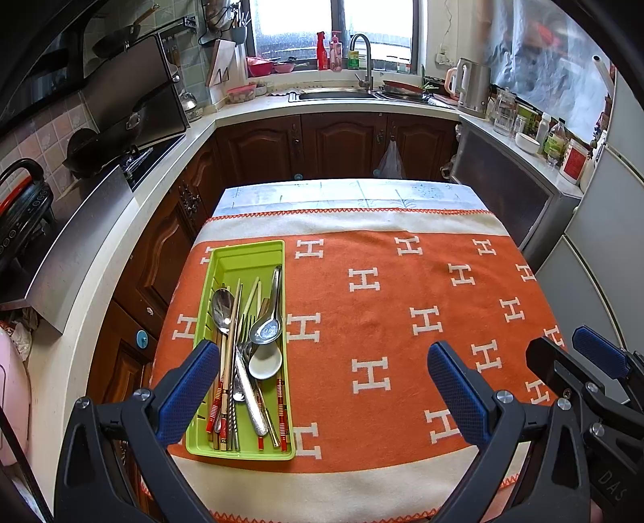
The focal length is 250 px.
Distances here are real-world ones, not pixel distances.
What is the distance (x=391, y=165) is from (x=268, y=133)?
0.559 metres

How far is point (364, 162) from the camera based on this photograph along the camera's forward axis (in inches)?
41.22

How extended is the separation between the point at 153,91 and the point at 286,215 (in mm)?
509

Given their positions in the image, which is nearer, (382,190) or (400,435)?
(400,435)

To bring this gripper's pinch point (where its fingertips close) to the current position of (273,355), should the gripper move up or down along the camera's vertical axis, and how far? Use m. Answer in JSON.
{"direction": "down", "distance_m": 0.067}

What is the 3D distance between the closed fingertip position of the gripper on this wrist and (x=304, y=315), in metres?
0.218

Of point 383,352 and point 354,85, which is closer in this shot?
point 383,352

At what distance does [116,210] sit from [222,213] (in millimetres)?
249

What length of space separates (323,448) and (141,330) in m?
0.403

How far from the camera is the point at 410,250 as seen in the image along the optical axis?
41.8 centimetres

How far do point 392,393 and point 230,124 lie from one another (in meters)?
1.042

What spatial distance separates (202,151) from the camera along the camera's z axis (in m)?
0.742

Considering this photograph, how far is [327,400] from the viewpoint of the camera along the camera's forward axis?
10.55 inches

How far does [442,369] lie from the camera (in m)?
0.093

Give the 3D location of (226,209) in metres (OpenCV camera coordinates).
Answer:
(-0.216, -0.147, 0.529)

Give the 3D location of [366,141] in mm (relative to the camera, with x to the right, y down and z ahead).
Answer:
(203, -579, 967)

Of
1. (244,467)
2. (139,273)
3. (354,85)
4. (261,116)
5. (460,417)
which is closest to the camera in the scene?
(460,417)

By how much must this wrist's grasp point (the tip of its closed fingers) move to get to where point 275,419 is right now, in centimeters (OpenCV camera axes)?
(-5.2, 13.7, 11.9)

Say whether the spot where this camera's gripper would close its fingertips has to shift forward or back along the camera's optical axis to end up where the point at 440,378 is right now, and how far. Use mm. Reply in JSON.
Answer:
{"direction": "back", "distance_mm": 37}

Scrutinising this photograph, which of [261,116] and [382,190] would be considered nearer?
[382,190]

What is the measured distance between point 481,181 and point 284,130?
0.858 m

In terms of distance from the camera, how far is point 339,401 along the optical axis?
0.266 meters

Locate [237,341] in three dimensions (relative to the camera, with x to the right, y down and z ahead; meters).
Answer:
(-0.108, 0.089, 0.301)

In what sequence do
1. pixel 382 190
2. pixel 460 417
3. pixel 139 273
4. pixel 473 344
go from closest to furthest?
pixel 460 417
pixel 473 344
pixel 139 273
pixel 382 190

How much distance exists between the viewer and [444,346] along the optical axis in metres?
0.100

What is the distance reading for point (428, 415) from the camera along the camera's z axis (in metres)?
0.244

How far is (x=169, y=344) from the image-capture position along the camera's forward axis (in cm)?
31.2
